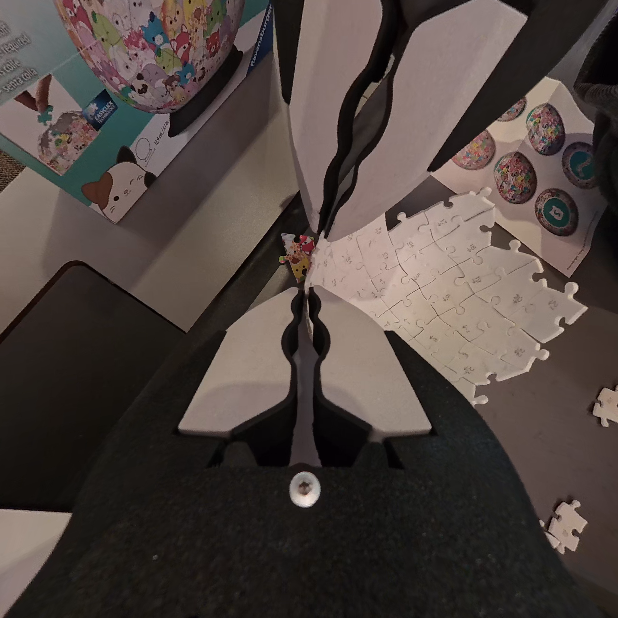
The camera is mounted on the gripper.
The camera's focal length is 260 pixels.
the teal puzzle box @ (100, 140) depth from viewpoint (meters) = 0.140
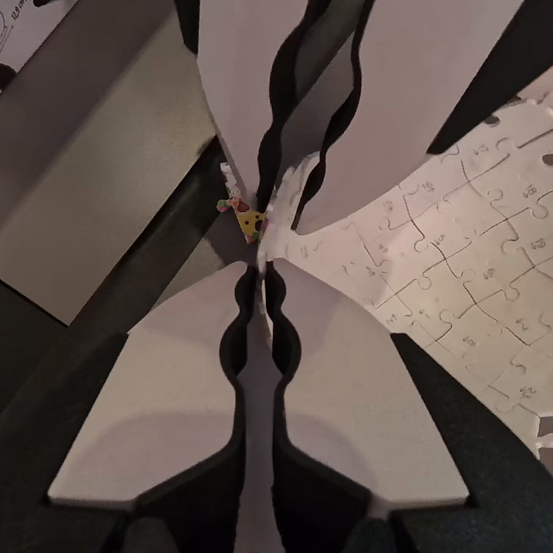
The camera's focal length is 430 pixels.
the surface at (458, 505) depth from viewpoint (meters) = 0.062
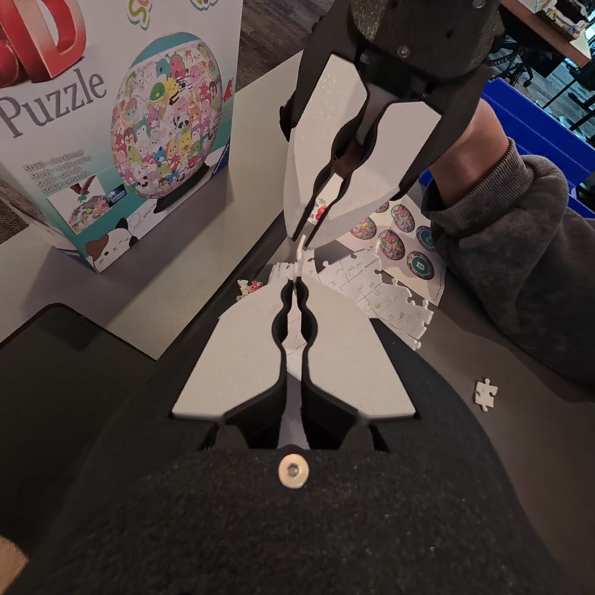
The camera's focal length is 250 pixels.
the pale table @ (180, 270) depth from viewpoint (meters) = 0.241
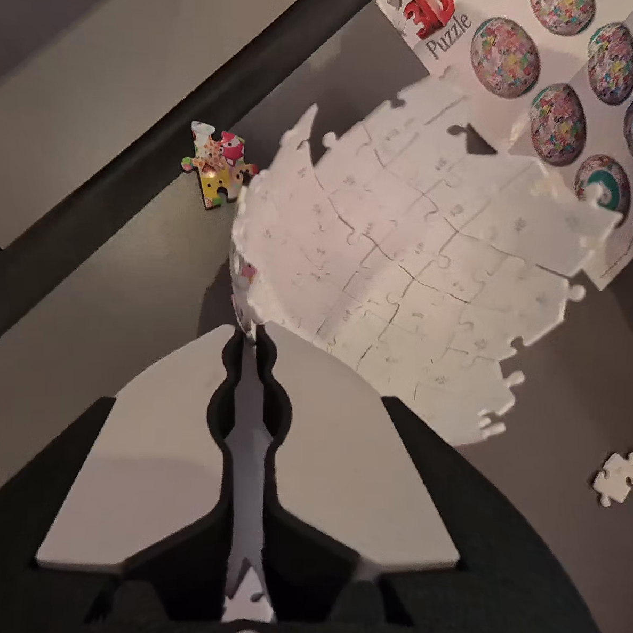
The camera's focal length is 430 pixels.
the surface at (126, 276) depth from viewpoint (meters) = 0.183
